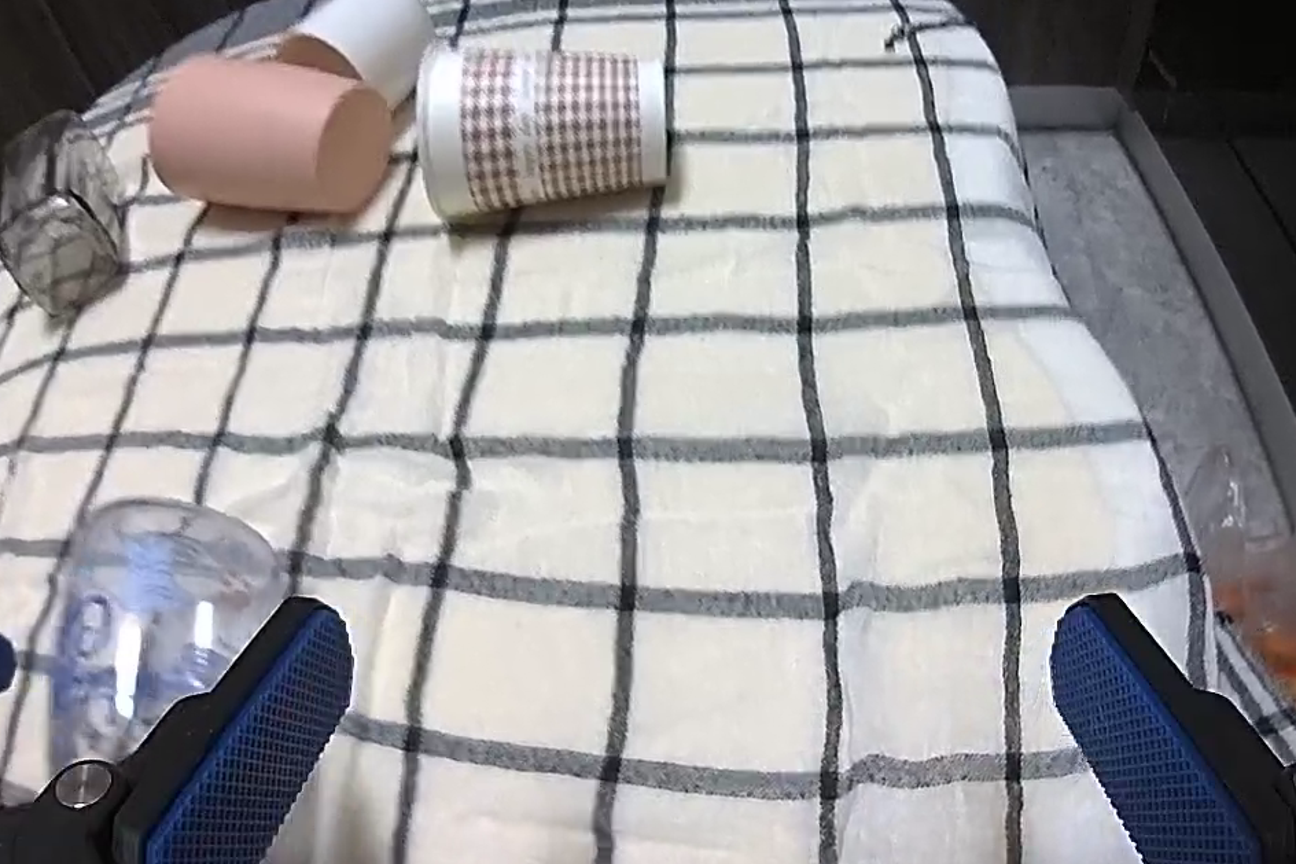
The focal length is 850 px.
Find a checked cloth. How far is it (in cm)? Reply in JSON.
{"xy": [699, 852], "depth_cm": 19.5}
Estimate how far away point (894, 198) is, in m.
0.33
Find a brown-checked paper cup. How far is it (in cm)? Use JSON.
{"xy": [516, 127], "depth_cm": 30.5}
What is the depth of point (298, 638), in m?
0.09
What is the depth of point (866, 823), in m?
0.19
